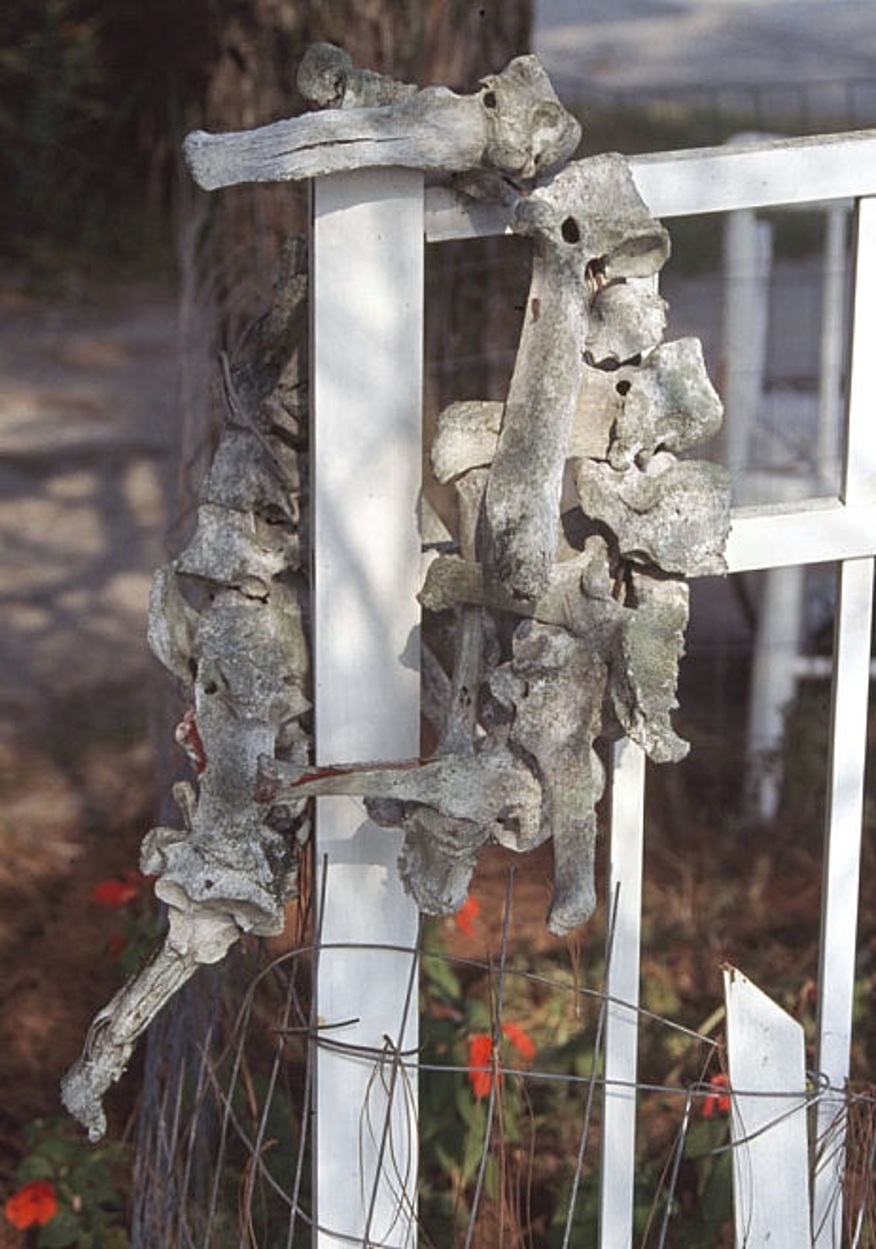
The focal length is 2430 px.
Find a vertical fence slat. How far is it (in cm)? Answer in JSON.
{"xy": [623, 996], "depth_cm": 205.6}
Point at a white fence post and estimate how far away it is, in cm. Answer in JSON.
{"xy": [767, 1119], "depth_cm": 203.7}
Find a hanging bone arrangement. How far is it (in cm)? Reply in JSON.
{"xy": [509, 574], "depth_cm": 179.3}
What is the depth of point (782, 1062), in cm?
203.4
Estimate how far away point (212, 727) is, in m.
1.952
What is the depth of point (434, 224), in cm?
189.9
